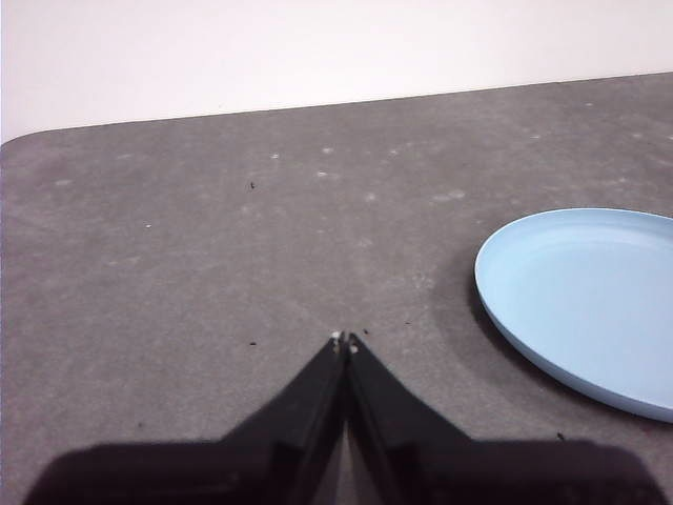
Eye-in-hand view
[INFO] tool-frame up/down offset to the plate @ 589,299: Down by 0.070 meters.
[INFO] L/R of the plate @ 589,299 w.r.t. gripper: Right.
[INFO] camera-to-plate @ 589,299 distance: 0.321 meters.
